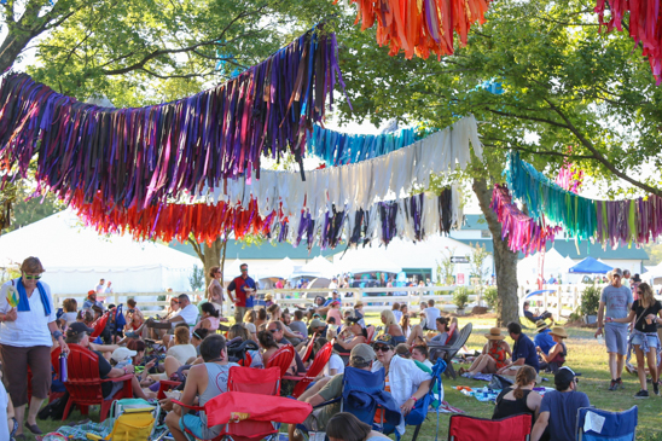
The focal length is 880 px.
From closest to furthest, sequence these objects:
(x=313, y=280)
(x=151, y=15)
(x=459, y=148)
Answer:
(x=459, y=148)
(x=151, y=15)
(x=313, y=280)

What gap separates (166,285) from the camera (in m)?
29.1

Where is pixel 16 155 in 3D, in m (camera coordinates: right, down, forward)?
(-3.86, -0.81, 10.90)

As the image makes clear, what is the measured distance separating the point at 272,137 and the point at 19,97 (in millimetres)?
4123

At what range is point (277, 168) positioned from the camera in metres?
10.8

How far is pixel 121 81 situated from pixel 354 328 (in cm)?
872

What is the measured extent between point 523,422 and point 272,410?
197cm

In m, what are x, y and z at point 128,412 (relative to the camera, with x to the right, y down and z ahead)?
(-1.56, 1.48, 6.90)

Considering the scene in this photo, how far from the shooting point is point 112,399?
848 cm

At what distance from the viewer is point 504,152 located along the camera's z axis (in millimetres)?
11910

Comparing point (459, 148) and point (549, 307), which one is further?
point (549, 307)

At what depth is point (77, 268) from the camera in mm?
24626

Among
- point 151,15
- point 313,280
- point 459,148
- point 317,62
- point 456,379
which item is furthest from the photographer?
point 313,280

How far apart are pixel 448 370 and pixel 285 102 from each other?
20.5 ft

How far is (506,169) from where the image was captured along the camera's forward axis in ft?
52.9

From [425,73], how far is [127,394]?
5.38 m

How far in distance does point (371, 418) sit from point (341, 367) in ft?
6.22

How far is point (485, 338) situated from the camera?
2034 centimetres

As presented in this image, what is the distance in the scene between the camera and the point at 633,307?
11373mm

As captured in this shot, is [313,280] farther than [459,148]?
Yes

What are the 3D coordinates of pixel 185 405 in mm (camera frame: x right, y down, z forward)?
(-1009, 1281, 6199)

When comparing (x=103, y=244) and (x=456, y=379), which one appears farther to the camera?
(x=103, y=244)

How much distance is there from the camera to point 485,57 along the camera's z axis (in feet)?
34.1
